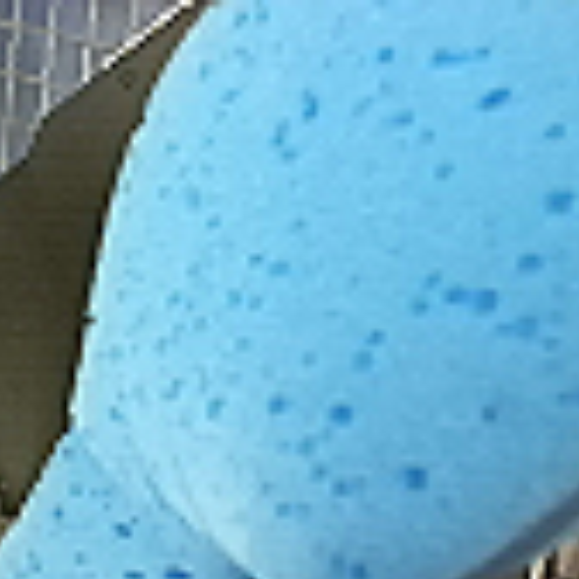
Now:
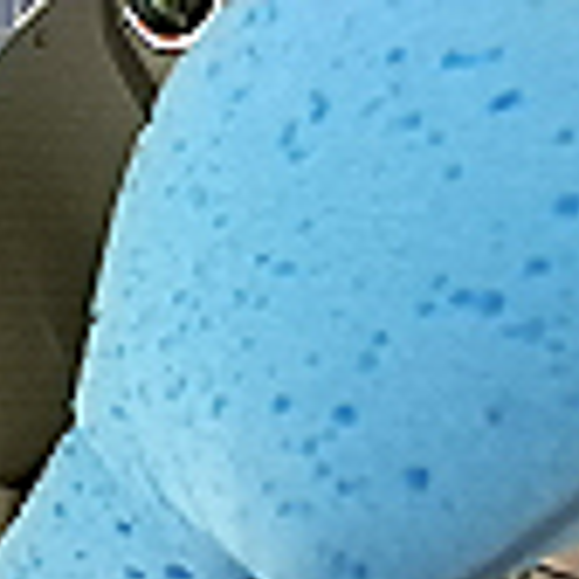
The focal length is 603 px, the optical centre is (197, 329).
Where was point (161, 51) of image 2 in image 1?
hidden
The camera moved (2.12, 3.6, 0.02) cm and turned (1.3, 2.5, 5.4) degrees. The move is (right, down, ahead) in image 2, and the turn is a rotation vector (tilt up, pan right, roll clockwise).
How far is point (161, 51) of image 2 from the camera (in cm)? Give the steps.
In image 1: hidden, so can't triangulate
Depth ≈ 28.2 cm
